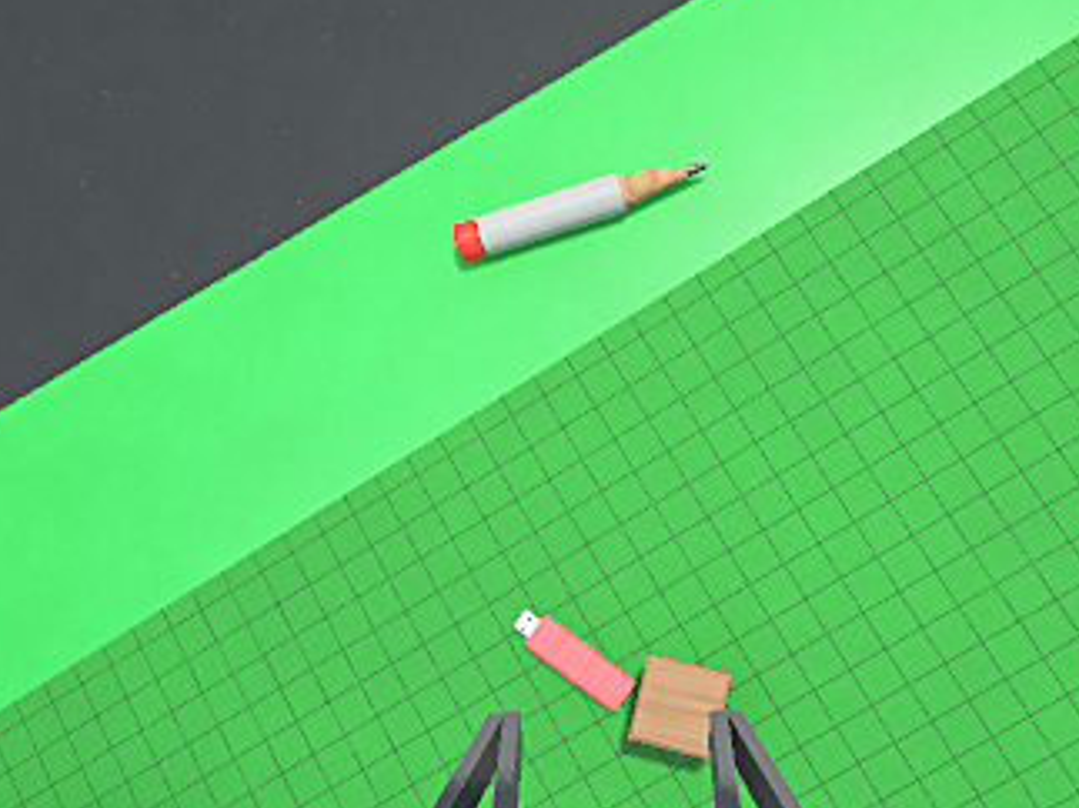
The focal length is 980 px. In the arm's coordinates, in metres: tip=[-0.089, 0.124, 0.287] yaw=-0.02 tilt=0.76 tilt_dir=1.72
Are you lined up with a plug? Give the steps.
Plug: at (576, 659)
Going straight down, the gripper lands at: (718, 676)
Error right in the picture ≈ -0.050 m
Error up in the picture ≈ 0.006 m
Picture right, in the arm's axes = (cos(yaw), sin(yaw)) = (cos(-0.02), sin(-0.02)) = (1.000, -0.020)
Picture up, in the arm's axes = (-sin(yaw), cos(yaw)) = (0.020, 1.000)
Move = error right × picture right + error up × picture up = -0.050 × (1.000, -0.020) + 0.006 × (0.020, 1.000) = (-0.050, 0.007) m
Goal = tip + move = (-0.089, 0.124) + (-0.050, 0.007) = (-0.139, 0.131) m
Distance to move = √((-0.050)² + 0.007²) = 0.050 m
Lined up (within 0.02 m)? 0.050 ≥ 0.02, so no
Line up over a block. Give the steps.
Block: at (679, 706)
Going straight down, the gripper lands at: (718, 676)
Error right in the picture ≈ -0.012 m
Error up in the picture ≈ -0.009 m
Picture right, in the arm's axes = (cos(yaw), sin(yaw)) = (cos(-0.02), sin(-0.02)) = (1.000, -0.020)
Picture up, in the arm's axes = (-sin(yaw), cos(yaw)) = (0.020, 1.000)
Move = error right × picture right + error up × picture up = -0.012 × (1.000, -0.020) + (-0.009) × (0.020, 1.000) = (-0.012, -0.009) m
Goal = tip + move = (-0.089, 0.124) + (-0.012, -0.009) = (-0.101, 0.115) m
Distance to move = √((-0.012)² + (-0.009)²) = 0.015 m
Lined up to begin with (within 0.02 m)? 0.015 < 0.02, so yes
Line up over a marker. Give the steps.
Marker: at (562, 212)
Going straight down, the gripper lands at: (718, 676)
Error right in the picture ≈ -0.053 m
Error up in the picture ≈ 0.165 m
Picture right, in the arm's axes = (cos(yaw), sin(yaw)) = (cos(-0.02), sin(-0.02)) = (1.000, -0.020)
Picture up, in the arm's axes = (-sin(yaw), cos(yaw)) = (0.020, 1.000)
Move = error right × picture right + error up × picture up = -0.053 × (1.000, -0.020) + 0.165 × (0.020, 1.000) = (-0.050, 0.166) m
Goal = tip + move = (-0.089, 0.124) + (-0.050, 0.166) = (-0.139, 0.290) m
Distance to move = √((-0.050)² + 0.166²) = 0.173 m
Lined up to begin with (within 0.02 m)? 0.173 ≥ 0.02, so no
